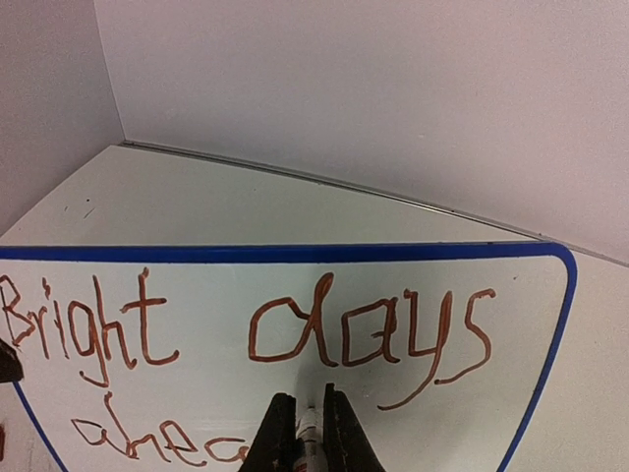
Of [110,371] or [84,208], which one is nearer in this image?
[110,371]

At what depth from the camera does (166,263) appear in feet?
0.377

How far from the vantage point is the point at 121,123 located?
0.635 metres

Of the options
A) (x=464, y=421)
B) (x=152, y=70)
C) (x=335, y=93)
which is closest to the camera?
(x=464, y=421)

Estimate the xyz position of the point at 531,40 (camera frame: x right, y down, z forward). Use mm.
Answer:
(263, -233, 293)

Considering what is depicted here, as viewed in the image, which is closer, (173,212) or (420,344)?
(420,344)

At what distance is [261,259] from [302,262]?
14 millimetres

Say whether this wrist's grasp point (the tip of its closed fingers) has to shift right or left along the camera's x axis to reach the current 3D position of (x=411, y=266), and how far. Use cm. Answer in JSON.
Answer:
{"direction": "right", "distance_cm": 3.4}

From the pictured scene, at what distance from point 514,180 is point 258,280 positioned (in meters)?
0.448

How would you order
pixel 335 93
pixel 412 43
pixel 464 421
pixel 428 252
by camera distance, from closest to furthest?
pixel 428 252
pixel 464 421
pixel 412 43
pixel 335 93

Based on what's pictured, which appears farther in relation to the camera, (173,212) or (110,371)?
(173,212)

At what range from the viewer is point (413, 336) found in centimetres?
12.3

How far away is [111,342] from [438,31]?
435 millimetres

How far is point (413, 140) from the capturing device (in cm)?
44.7

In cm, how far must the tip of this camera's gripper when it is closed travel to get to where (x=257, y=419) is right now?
5.6

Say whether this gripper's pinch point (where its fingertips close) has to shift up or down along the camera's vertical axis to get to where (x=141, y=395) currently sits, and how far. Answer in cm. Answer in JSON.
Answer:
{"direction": "down", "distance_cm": 2.2}

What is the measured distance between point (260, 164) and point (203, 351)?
0.483m

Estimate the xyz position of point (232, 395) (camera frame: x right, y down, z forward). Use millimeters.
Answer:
(-32, 67, 131)

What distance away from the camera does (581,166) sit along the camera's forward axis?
0.360 meters

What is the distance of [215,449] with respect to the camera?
14.2 centimetres

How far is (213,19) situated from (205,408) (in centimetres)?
50.0

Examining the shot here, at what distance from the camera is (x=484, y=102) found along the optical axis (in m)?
0.372

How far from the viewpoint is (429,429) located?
0.138 metres

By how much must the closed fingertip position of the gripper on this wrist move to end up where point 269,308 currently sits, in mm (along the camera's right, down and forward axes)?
(-16, -26, 25)

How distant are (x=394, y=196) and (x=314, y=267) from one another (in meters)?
0.419

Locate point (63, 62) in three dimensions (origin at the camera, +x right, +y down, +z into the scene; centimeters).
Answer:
(-44.8, -32.2, 45.0)

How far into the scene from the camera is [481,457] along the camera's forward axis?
0.147 meters
